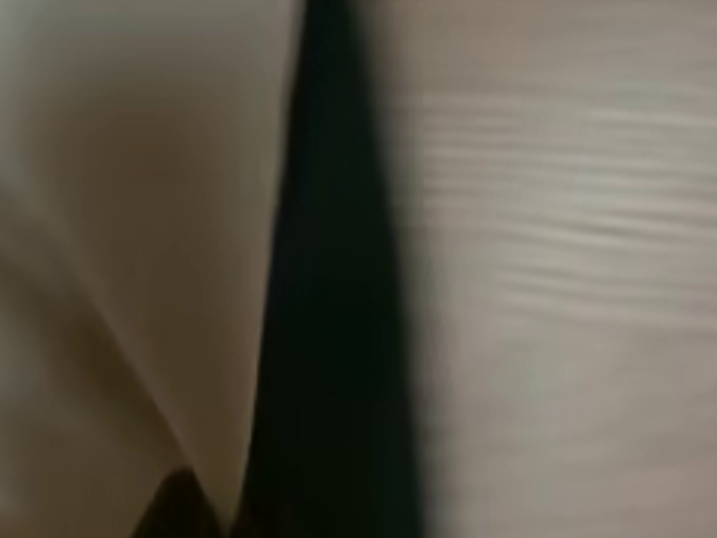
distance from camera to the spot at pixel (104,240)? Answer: 10.0 in
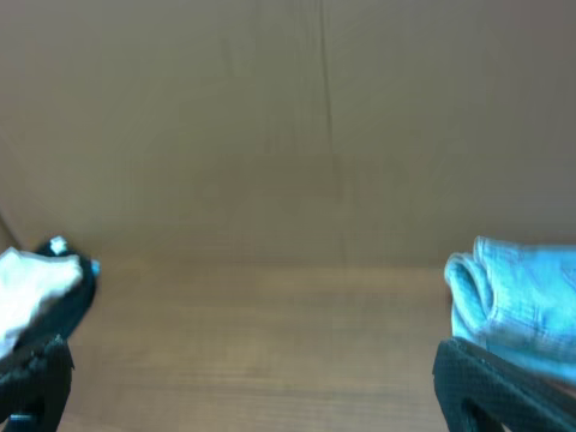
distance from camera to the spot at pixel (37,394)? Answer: 3.0 in
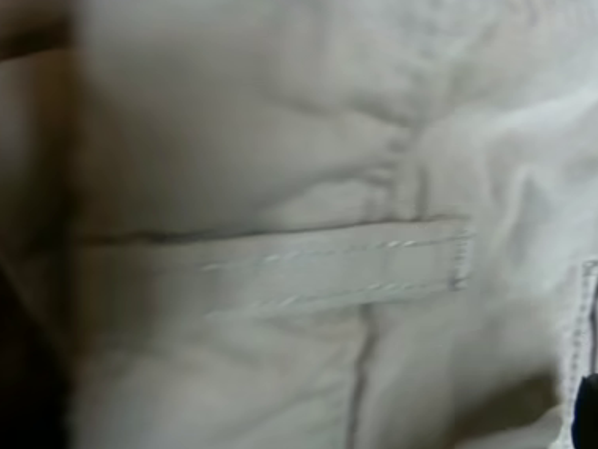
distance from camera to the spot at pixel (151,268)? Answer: 3.9 in
